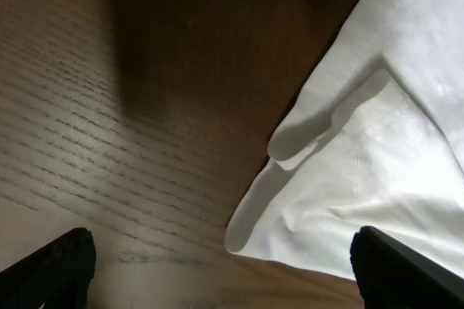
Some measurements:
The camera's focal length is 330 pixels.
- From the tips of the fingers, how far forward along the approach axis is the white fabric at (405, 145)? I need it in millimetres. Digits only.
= 94
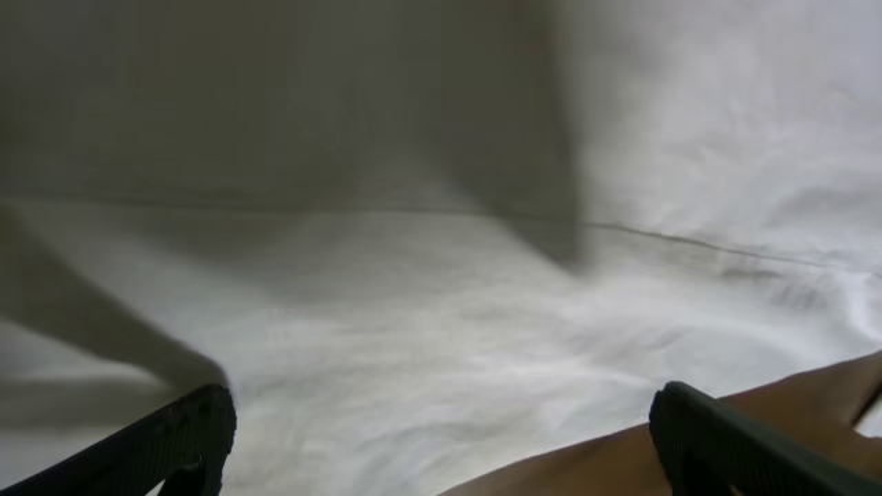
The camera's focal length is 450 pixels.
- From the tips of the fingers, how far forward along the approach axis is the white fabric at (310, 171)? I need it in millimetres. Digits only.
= 13
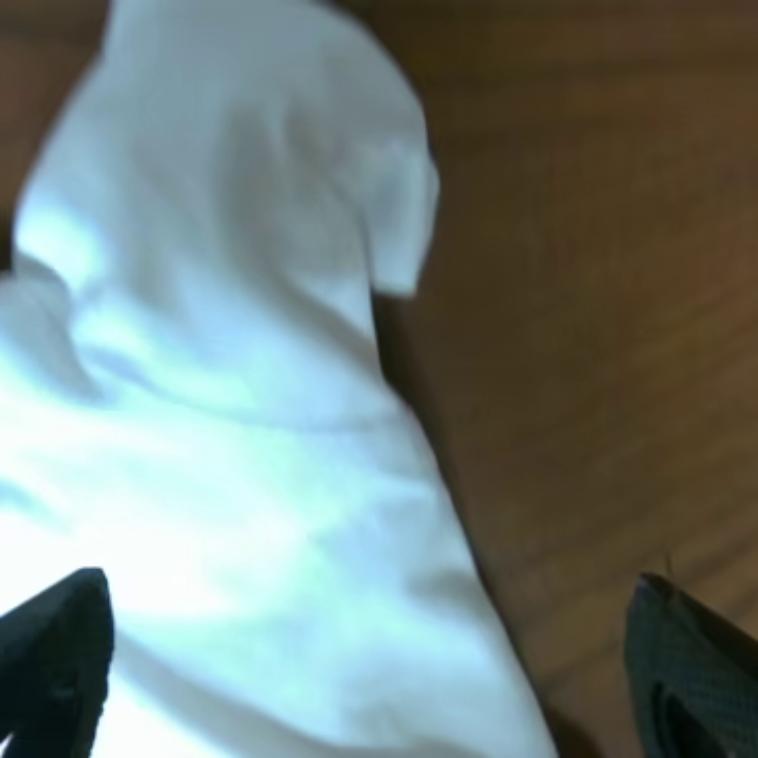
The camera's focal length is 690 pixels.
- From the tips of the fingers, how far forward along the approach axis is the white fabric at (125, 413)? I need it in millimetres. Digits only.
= 90
